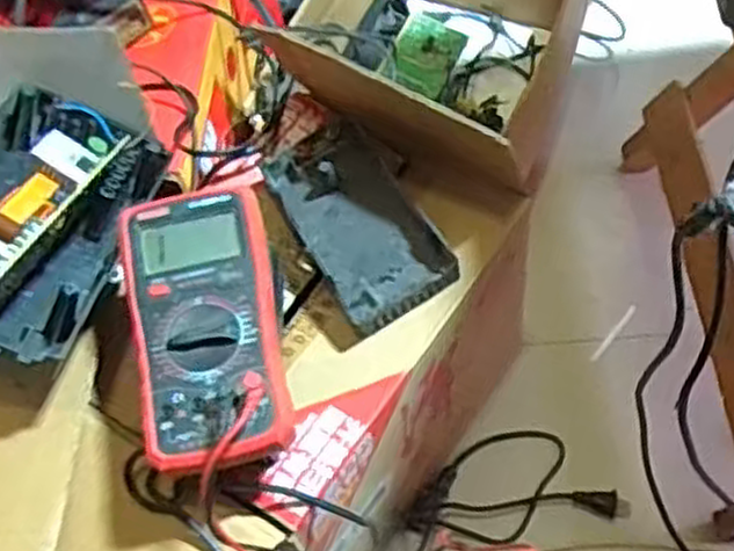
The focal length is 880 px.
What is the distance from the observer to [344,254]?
27.10 inches

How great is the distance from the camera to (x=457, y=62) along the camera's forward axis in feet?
3.453

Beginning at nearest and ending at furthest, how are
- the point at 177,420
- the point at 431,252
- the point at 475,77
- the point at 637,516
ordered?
the point at 177,420 → the point at 431,252 → the point at 637,516 → the point at 475,77

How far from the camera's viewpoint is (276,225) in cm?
72.0

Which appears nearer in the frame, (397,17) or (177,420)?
(177,420)

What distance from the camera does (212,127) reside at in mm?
846

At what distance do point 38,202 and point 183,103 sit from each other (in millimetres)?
190

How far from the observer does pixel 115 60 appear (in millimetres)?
673

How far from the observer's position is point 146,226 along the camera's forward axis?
0.605 metres

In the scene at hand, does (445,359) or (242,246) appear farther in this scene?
(445,359)

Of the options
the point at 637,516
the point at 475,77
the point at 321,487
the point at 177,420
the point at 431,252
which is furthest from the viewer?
the point at 475,77

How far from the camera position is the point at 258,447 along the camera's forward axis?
543 millimetres

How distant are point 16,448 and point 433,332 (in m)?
0.293

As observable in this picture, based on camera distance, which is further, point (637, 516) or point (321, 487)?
point (637, 516)

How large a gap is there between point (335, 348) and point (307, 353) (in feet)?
0.076

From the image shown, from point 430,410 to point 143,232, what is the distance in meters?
0.278

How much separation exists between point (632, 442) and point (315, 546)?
379 millimetres

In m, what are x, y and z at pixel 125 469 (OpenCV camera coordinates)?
(-0.158, 0.128, 0.613)

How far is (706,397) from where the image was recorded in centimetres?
81.5

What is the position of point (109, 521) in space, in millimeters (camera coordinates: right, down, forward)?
(-169, 163, 615)

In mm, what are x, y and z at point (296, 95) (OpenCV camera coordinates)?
(-59, -153, 763)

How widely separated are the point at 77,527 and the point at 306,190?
299 millimetres

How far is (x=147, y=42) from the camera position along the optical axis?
86.2 centimetres
